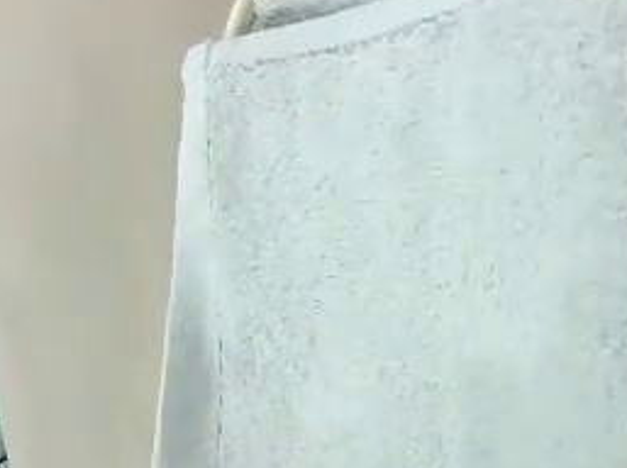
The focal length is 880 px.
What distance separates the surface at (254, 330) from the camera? 203 mm.
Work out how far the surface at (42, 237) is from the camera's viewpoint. About 486 mm from the camera.
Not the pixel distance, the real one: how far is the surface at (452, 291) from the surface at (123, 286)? Looks like 254 mm.
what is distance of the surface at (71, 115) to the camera Close to 406 mm.
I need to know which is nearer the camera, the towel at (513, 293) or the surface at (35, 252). That would be the towel at (513, 293).
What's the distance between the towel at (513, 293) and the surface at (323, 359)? The distance is about 60 mm.
